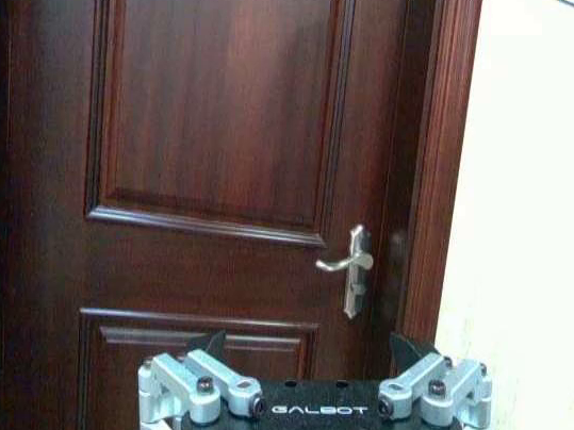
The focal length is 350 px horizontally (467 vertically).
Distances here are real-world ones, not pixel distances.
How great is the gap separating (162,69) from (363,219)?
0.444 meters

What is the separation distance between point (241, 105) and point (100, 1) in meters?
0.263

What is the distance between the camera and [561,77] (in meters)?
0.683

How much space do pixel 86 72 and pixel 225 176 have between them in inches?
10.40

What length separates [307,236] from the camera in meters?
0.699

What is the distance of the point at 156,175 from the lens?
0.629 meters

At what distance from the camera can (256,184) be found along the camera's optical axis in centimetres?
66.9

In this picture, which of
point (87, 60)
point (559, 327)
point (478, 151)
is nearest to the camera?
point (87, 60)

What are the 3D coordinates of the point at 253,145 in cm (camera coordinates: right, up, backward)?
(-6.2, 9.9, -66.3)

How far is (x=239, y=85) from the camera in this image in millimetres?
648

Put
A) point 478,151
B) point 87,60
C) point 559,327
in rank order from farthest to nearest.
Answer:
point 559,327, point 478,151, point 87,60

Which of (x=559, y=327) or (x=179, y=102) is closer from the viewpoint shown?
(x=179, y=102)

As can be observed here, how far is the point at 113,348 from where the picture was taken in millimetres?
637

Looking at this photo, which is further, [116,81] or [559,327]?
[559,327]

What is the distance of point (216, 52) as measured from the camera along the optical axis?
2.083 ft

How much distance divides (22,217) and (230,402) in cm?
62.7

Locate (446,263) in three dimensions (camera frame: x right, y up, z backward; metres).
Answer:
(0.311, -0.071, -0.660)

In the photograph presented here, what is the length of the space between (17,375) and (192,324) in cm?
30.2

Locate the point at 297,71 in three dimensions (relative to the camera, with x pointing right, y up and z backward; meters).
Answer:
(0.022, 0.206, -0.668)

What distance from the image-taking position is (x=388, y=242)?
696mm

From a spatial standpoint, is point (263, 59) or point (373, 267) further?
point (373, 267)

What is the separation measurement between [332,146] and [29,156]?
53.6cm

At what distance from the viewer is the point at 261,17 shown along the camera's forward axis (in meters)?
0.646
